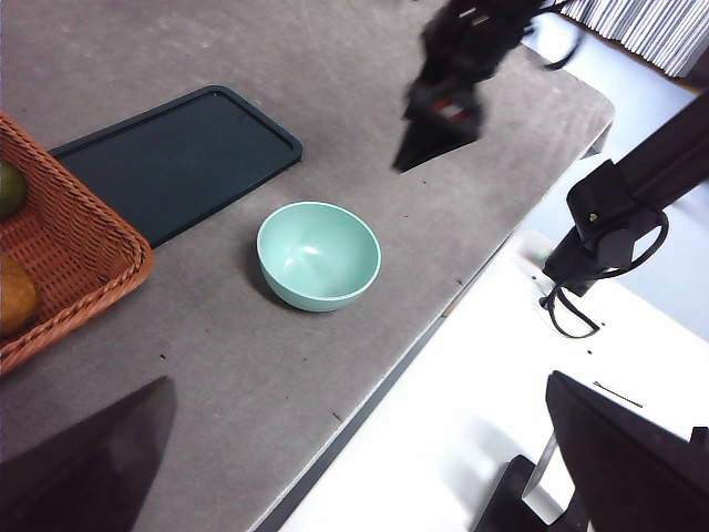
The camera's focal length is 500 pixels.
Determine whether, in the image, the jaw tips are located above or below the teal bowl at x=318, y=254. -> below
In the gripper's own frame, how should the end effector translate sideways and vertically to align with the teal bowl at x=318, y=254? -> 49 millimetres left; 105 millimetres down
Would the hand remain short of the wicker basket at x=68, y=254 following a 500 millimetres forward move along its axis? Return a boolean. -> false
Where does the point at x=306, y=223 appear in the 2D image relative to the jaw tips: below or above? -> above
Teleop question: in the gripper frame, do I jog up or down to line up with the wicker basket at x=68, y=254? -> down
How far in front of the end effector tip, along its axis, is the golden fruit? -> roughly 245 millimetres
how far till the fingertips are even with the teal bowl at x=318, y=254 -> roughly 404 millimetres
